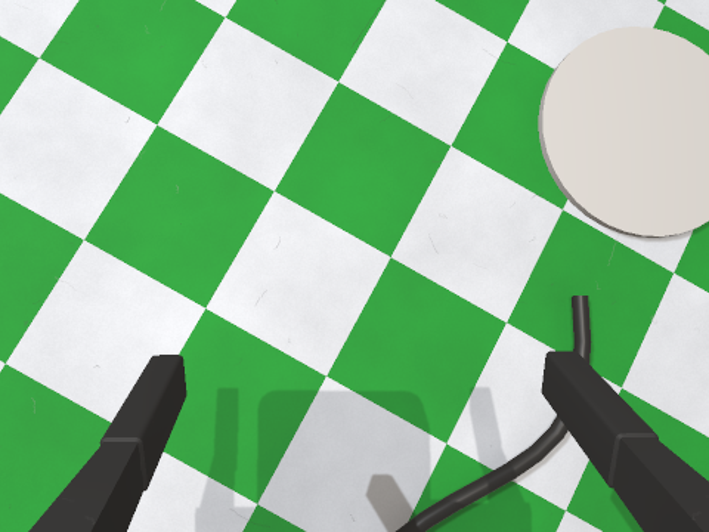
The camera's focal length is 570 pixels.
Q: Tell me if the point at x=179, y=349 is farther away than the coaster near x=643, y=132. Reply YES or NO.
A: NO
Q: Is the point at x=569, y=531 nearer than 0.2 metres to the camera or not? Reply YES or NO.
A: NO
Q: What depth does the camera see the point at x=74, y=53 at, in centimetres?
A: ~24.0 centimetres
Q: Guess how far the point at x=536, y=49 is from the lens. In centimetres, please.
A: ~27.3 centimetres
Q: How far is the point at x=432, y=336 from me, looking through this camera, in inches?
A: ~9.8 inches
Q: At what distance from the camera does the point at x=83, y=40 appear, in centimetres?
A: ~24.1 centimetres
